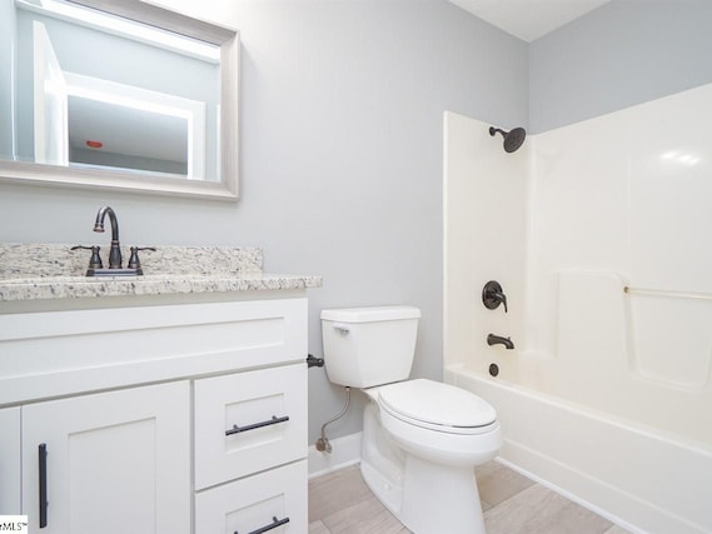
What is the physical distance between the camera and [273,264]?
4.83 feet

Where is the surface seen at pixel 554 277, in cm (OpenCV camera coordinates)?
(115, 6, 210)

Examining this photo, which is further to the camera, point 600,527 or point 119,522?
point 600,527

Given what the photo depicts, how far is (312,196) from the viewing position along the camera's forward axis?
1555mm

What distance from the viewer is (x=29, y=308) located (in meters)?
0.71

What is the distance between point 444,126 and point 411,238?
0.62 metres

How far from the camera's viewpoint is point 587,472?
138cm

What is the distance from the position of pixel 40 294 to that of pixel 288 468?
26.9 inches

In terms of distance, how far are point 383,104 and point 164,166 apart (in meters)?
0.99

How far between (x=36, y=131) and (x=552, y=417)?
2.05m

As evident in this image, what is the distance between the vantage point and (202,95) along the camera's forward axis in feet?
4.43

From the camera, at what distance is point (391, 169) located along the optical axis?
176 cm

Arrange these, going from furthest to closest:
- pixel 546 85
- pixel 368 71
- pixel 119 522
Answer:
pixel 546 85 → pixel 368 71 → pixel 119 522

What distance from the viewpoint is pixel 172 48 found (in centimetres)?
131

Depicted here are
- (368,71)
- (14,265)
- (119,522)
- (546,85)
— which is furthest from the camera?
(546,85)

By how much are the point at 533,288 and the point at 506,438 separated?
93 centimetres

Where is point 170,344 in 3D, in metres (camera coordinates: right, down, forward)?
(-0.41, 0.17, 0.84)

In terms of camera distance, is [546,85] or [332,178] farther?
[546,85]

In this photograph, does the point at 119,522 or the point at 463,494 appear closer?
the point at 119,522

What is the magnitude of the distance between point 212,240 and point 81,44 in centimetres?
71

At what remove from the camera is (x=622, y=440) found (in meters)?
1.28

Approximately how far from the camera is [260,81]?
1.44 m

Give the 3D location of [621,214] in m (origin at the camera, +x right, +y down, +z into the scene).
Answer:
(1.34, -0.27, 1.82)
